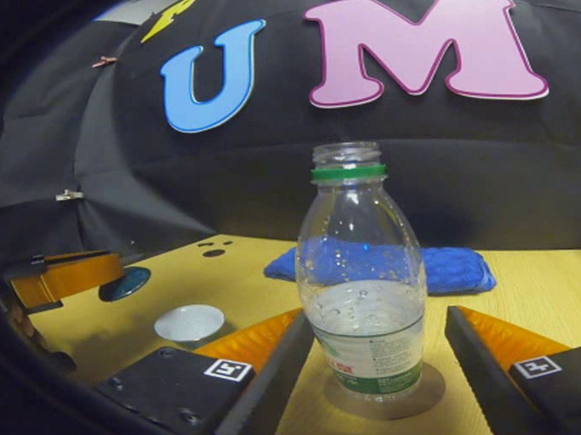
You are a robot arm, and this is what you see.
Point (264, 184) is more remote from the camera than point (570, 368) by 61.4 centimeters.
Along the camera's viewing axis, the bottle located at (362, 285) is 12.9 centimeters out.
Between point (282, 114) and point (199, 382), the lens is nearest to point (199, 382).
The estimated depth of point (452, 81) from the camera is 39.1 centimeters.
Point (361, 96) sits 48.8 centimeters from the camera.
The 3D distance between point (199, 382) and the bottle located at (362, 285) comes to 9.2 centimeters.
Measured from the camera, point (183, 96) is 66.0 centimeters away.
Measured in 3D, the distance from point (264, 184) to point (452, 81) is 47.0 centimeters.
